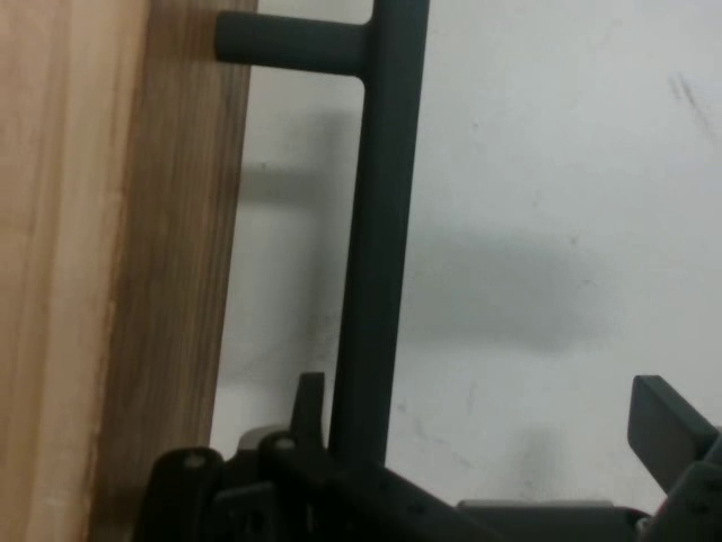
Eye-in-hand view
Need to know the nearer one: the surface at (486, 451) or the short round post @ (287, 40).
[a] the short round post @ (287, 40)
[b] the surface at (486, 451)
a
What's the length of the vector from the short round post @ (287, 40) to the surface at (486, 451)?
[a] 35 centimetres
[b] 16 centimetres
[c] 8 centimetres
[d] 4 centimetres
b
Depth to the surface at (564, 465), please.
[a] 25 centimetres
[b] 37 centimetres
a
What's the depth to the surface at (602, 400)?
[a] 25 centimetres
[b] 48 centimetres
a
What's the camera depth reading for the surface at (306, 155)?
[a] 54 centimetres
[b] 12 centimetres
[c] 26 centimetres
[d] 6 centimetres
c
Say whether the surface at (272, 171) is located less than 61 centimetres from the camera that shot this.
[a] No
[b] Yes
b
